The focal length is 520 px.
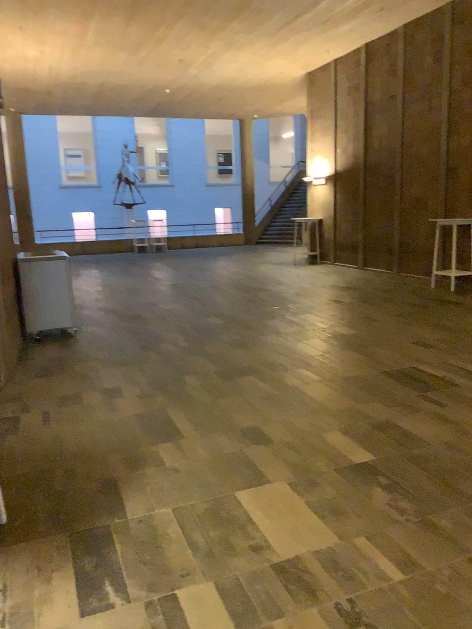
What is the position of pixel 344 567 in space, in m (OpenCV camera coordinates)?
(0.46, 1.10, 2.21)

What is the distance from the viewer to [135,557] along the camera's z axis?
2324 millimetres

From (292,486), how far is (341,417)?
1033mm

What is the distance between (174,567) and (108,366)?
9.53ft

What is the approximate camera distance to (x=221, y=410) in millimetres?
3951

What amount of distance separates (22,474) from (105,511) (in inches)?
28.1

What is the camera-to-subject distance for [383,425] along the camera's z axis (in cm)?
362

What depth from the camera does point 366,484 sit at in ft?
9.39

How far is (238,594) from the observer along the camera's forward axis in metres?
2.06

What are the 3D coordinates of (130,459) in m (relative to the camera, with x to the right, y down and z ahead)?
(-0.65, 0.94, 3.23)

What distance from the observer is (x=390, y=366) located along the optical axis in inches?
193

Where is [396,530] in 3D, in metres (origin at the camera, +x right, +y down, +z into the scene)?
(0.76, 1.05, 2.45)

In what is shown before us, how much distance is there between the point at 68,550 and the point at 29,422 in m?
1.64

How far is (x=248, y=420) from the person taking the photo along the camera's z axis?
3.77 meters

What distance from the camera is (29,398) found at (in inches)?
169

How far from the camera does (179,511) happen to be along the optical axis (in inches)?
105
